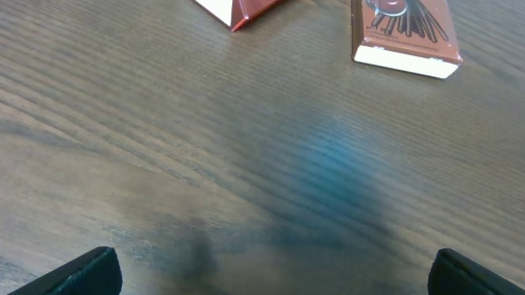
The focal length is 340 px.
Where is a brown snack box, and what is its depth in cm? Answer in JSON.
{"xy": [405, 40], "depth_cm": 23.9}
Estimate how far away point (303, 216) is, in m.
0.19
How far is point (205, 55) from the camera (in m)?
0.23
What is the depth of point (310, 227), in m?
0.19
